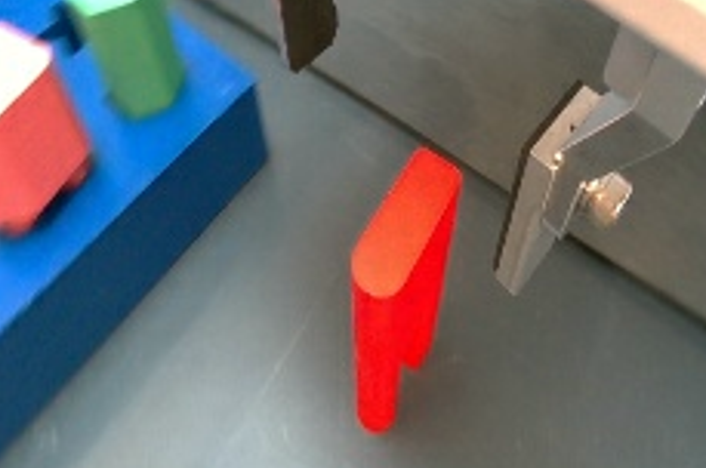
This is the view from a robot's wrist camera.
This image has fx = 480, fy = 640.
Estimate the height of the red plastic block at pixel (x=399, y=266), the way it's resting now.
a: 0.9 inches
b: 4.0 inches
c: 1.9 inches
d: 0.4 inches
b
